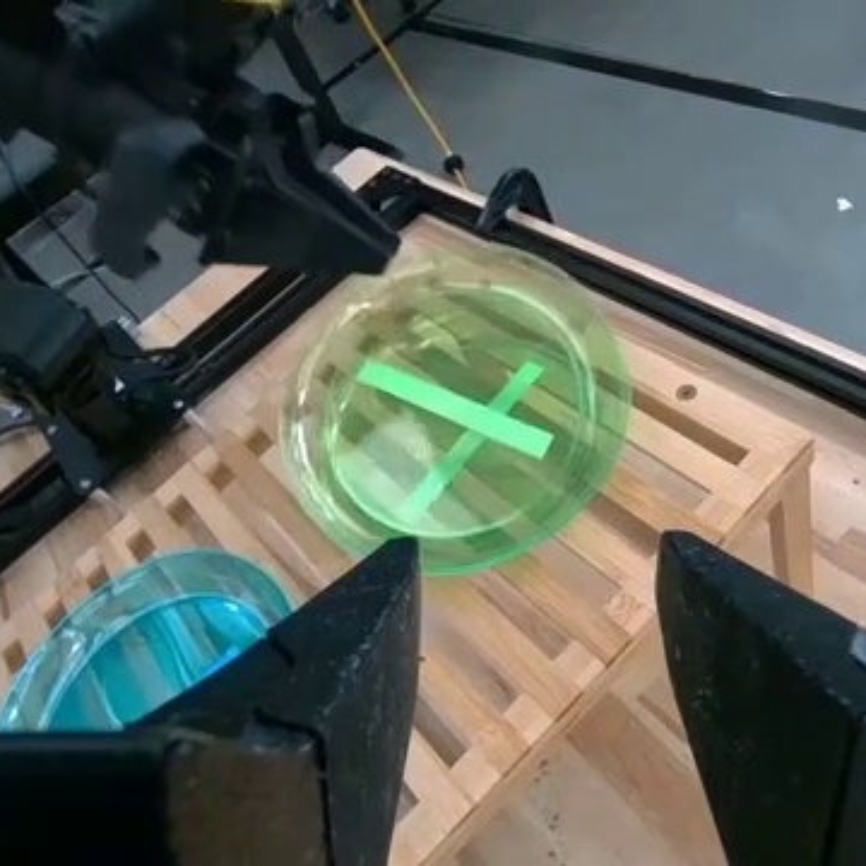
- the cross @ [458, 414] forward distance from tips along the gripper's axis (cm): 27
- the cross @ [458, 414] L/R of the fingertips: left
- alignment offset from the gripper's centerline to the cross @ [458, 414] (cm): left by 1, down by 7
